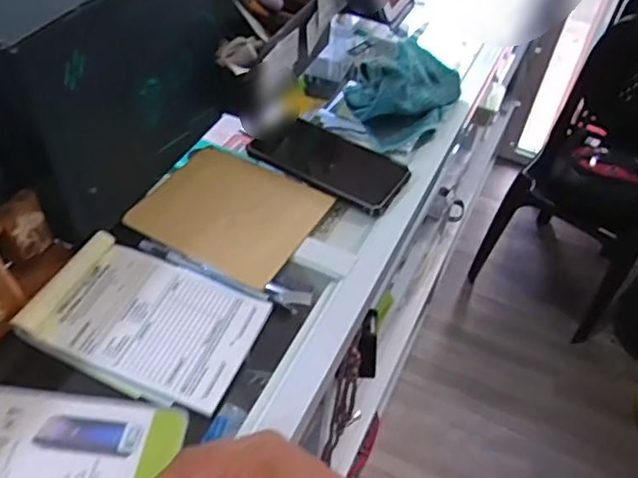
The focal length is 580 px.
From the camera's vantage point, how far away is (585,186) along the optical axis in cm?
143.2

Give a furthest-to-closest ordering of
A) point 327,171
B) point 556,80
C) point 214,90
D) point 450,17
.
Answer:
point 556,80 > point 450,17 > point 327,171 > point 214,90

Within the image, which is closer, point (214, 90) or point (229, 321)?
point (229, 321)

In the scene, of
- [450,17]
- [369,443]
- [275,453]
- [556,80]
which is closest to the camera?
[275,453]

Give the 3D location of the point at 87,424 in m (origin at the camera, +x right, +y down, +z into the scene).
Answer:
(-0.164, 0.132, 0.413)

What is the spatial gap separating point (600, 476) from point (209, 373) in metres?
1.405

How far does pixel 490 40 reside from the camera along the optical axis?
5.181 feet

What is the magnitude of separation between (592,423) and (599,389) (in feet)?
0.348

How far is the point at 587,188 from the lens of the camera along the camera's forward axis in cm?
143.2

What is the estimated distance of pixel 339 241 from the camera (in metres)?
0.547

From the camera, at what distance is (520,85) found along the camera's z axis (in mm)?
1783

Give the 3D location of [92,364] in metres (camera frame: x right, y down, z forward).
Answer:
(-0.172, 0.095, 0.441)

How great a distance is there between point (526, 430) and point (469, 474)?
219 millimetres

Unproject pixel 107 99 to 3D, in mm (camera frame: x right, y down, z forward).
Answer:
(-167, -110, 458)

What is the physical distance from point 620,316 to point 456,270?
50.3 cm

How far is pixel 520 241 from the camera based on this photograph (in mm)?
1991

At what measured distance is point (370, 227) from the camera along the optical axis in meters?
0.555

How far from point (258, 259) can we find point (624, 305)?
1.523 meters

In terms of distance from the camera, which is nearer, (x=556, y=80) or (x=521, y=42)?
(x=521, y=42)

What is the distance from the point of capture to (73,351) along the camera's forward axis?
0.444 m

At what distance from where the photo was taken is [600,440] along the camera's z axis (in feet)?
5.037

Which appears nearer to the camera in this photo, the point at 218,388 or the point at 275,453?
the point at 275,453

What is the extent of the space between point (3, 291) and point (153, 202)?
6.19 inches
